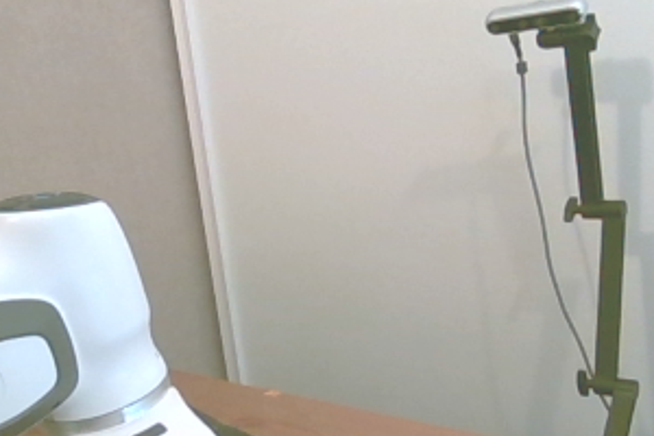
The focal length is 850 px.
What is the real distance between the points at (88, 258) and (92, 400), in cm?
8.6
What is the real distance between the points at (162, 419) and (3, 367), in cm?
11.1
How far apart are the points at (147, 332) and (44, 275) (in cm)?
7.9
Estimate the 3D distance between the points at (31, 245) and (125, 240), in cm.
6.1
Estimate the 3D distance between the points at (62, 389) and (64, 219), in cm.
9.6
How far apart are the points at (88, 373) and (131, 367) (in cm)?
2.8
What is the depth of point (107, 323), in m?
0.503
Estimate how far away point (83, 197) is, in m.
0.511
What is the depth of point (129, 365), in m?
0.519
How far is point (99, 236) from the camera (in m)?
0.499
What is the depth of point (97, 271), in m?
0.497
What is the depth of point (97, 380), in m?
0.509
